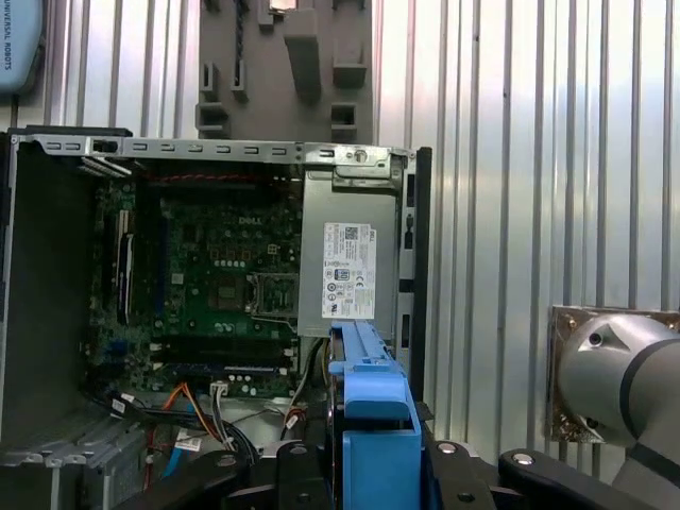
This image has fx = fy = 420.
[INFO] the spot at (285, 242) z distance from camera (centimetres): 48.4
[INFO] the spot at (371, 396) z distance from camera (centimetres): 12.1
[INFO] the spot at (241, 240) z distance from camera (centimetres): 48.3
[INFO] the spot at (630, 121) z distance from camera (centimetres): 51.4
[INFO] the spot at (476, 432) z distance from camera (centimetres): 50.3
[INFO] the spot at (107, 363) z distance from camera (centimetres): 47.0
